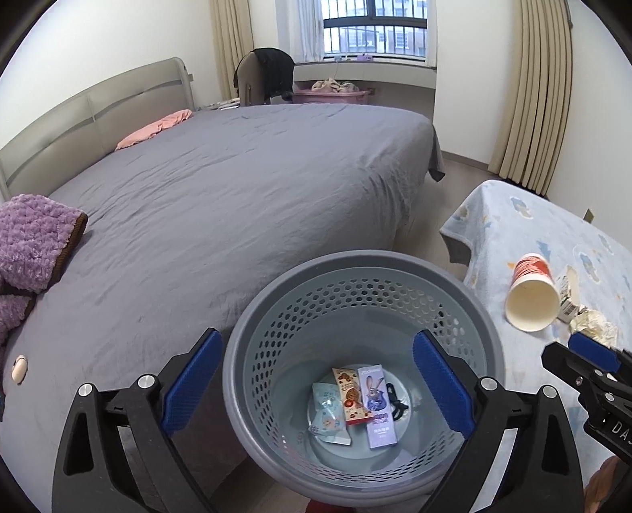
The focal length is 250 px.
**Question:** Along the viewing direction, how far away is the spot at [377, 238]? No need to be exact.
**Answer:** Around 55 cm

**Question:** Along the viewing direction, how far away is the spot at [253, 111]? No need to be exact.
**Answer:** Around 116 cm

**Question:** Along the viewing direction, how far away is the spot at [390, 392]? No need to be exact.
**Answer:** Around 37 cm

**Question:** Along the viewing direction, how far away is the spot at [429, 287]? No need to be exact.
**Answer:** Around 26 cm

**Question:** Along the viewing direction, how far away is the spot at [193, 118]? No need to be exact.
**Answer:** Around 145 cm

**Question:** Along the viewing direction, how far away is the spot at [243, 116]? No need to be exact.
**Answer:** Around 106 cm

